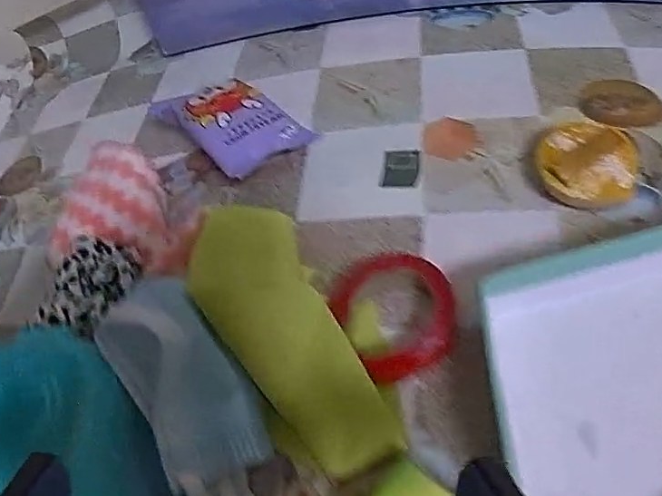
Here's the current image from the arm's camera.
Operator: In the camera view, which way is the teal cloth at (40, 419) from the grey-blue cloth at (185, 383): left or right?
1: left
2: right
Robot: 1
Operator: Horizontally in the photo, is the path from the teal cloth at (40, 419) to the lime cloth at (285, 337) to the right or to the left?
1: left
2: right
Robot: 2
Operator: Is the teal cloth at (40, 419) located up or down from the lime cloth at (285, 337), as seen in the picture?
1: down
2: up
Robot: 1
